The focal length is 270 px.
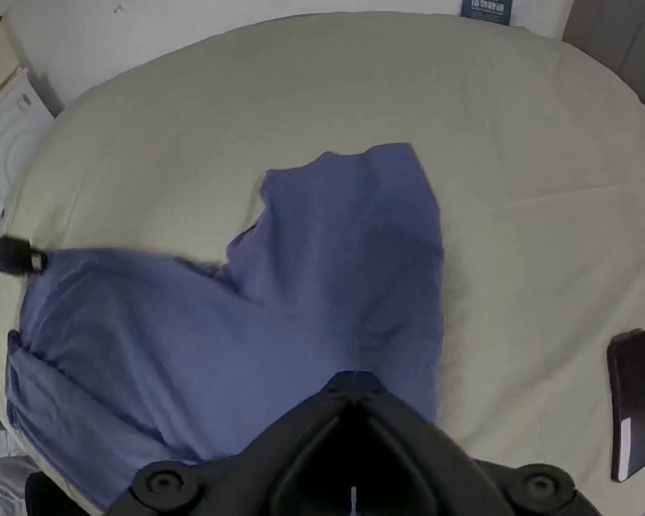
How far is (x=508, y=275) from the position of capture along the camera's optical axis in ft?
0.640

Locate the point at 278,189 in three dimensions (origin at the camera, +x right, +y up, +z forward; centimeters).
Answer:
(-4.5, 6.8, 26.7)

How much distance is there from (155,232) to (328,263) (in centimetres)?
20.9

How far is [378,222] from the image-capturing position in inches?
9.34

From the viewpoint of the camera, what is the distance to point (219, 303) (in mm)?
224

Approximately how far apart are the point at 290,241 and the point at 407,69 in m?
0.342

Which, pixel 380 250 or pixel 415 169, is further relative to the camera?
pixel 415 169

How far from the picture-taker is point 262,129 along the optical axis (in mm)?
321

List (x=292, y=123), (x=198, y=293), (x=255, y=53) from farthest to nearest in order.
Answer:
(x=255, y=53), (x=292, y=123), (x=198, y=293)

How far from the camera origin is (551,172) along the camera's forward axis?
0.226 meters

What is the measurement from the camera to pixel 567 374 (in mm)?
150

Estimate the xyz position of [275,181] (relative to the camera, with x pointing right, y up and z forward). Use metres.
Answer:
(-0.050, 0.078, 0.273)

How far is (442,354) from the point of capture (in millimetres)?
182

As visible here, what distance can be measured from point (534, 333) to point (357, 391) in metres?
0.181

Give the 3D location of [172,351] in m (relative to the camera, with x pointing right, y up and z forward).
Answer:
(-0.137, -0.083, 0.215)

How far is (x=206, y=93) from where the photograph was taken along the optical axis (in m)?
0.409

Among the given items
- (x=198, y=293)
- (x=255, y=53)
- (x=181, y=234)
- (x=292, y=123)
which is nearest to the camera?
(x=198, y=293)

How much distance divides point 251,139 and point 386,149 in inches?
6.60

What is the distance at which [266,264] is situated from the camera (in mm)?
228

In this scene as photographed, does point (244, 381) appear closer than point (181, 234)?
Yes

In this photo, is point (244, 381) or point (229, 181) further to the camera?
point (229, 181)

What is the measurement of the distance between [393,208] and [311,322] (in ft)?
0.408

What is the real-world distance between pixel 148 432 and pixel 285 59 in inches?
23.17
